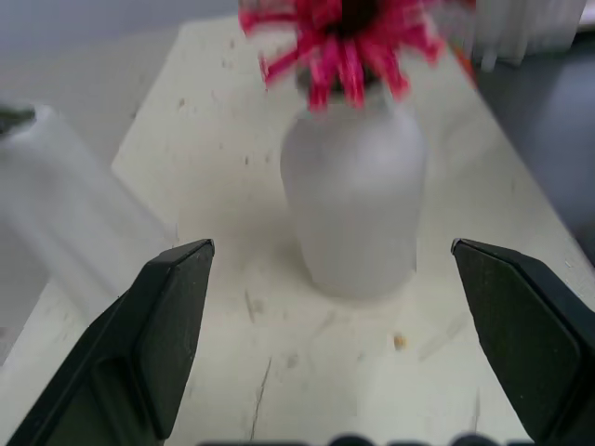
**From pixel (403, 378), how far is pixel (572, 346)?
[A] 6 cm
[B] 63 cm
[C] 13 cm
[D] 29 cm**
[C]

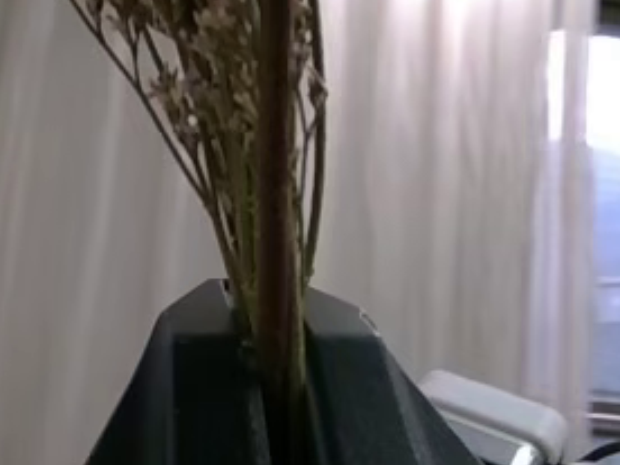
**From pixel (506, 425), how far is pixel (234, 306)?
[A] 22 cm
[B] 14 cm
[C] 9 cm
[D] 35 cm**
[A]

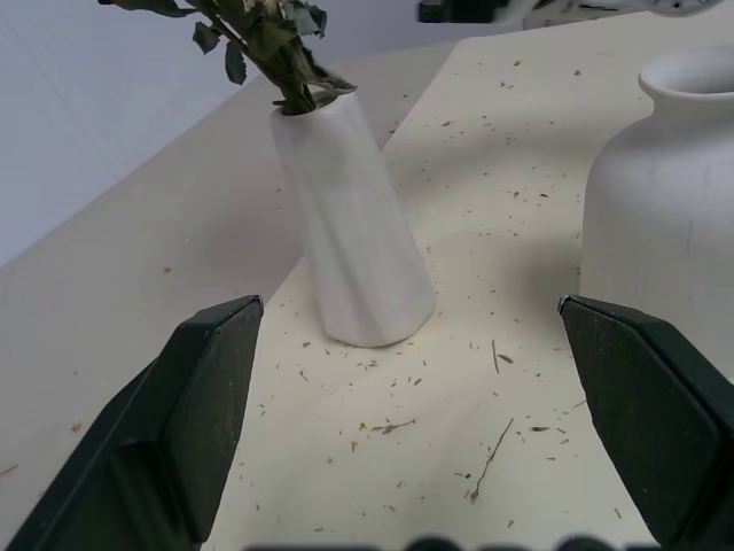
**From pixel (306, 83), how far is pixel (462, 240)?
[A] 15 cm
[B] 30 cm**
[A]

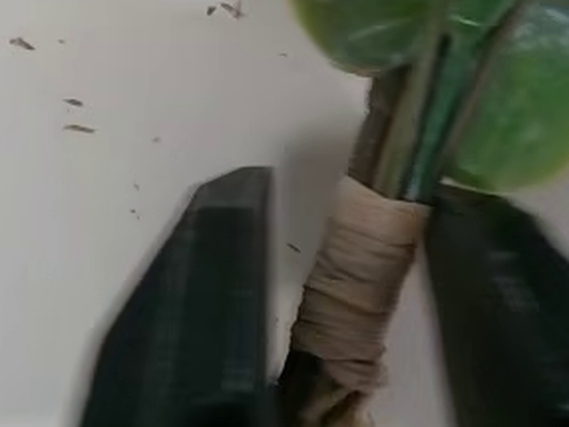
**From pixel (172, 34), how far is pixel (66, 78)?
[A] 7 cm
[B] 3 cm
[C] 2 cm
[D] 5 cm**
[C]

